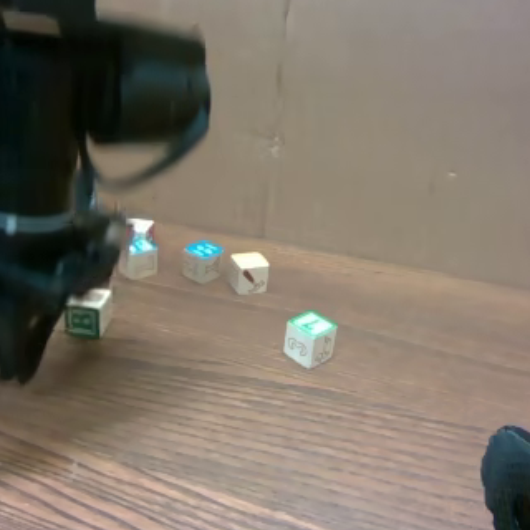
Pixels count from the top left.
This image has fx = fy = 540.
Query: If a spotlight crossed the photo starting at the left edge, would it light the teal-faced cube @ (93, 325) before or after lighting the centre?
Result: before
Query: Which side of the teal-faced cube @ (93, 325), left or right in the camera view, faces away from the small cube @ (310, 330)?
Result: left
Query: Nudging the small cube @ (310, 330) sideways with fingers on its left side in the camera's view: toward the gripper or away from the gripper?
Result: away from the gripper
